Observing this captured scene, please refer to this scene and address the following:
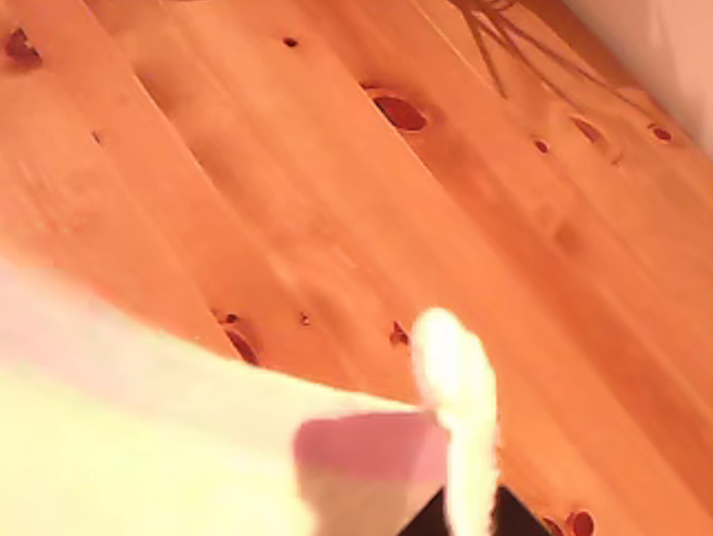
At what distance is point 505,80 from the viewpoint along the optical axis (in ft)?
2.52

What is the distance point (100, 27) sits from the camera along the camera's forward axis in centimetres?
69.0

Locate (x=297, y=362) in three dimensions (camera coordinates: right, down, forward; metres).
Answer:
(-0.032, 0.052, 0.558)

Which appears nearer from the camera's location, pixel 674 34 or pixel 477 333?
pixel 477 333

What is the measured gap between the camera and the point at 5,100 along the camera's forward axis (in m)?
0.63

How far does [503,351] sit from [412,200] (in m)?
0.12

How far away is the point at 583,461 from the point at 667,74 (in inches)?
14.51

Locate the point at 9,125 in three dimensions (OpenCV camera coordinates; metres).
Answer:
(-0.201, -0.083, 0.618)

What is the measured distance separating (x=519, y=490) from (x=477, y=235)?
0.18m

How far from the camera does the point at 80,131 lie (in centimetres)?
62.7

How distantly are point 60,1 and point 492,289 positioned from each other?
1.126 feet

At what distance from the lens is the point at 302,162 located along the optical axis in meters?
0.66

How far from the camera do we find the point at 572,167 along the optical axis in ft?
2.37

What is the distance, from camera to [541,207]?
0.69 meters

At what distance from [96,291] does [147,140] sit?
0.12m

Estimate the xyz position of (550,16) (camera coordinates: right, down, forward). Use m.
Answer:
(0.161, -0.210, 0.836)

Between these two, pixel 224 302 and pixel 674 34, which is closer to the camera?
pixel 224 302

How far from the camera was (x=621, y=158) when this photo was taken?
2.435 feet

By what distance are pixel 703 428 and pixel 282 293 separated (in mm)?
268

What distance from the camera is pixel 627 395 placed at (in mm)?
600

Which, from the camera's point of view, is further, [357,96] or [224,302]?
[357,96]
